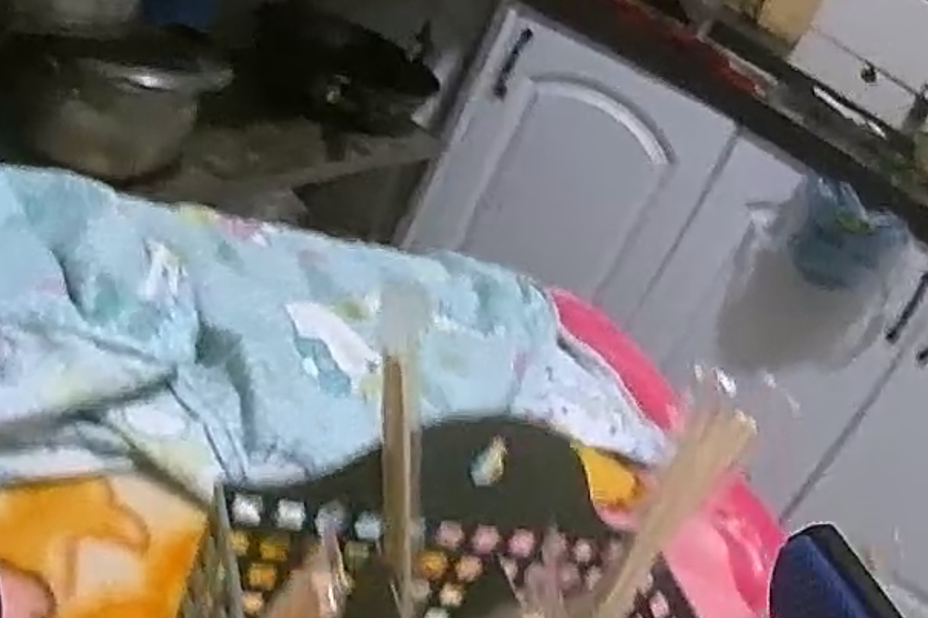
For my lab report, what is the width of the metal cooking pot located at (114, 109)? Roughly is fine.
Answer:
19 cm
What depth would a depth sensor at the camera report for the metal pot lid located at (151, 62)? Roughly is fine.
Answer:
93 cm
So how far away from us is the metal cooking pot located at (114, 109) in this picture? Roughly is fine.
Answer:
91 cm
